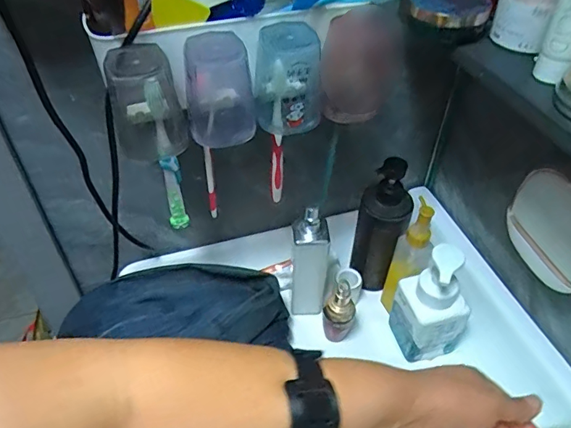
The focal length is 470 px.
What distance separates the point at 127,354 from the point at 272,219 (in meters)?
0.45

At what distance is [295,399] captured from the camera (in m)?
0.30

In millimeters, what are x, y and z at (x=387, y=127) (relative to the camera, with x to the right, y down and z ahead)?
(140, -119, 649)

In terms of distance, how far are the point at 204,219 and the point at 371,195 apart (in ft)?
0.77

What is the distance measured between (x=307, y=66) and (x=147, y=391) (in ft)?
0.91

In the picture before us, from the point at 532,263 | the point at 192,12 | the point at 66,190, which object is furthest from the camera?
the point at 66,190

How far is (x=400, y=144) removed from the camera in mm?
676

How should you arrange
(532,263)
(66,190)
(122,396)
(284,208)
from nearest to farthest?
1. (122,396)
2. (532,263)
3. (66,190)
4. (284,208)

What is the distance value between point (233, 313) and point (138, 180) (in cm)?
20.1

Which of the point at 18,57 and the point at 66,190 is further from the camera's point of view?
the point at 66,190

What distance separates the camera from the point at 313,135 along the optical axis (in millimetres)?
632

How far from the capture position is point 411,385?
0.35 meters

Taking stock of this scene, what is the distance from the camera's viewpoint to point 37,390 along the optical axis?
228 mm

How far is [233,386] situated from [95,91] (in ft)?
1.22

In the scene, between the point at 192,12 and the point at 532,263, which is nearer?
the point at 192,12

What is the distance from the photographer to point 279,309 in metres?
0.58

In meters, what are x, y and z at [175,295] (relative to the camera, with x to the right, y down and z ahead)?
(-0.143, 0.106, 0.615)

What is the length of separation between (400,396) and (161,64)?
0.31 metres

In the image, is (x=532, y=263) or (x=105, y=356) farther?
(x=532, y=263)

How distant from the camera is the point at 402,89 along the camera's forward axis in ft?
2.01

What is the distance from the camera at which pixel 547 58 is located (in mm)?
372

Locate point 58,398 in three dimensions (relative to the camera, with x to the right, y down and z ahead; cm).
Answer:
(-11.1, 9.0, 23.1)

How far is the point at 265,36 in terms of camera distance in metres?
0.42
